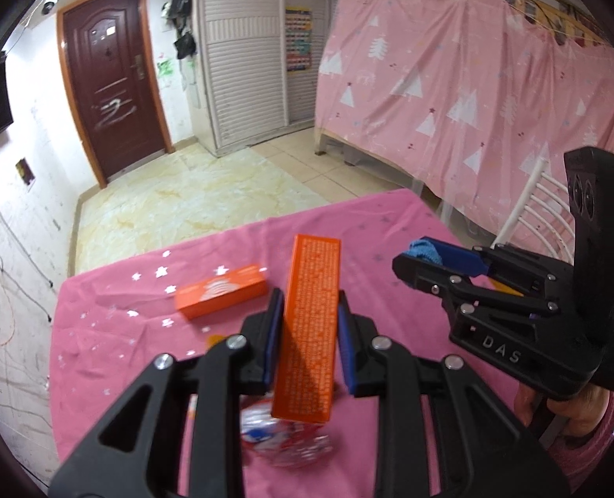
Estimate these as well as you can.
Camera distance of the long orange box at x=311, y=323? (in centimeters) 10.2 centimeters.
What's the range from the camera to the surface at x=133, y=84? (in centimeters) About 140.0 centimeters.
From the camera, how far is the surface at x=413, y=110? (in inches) Estimated at 45.9 inches.
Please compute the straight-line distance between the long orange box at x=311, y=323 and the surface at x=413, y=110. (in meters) Looks like 1.501 meters.
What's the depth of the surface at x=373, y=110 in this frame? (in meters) The surface at x=373, y=110 sits about 1.345 meters away.
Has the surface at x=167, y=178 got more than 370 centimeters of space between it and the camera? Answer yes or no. no
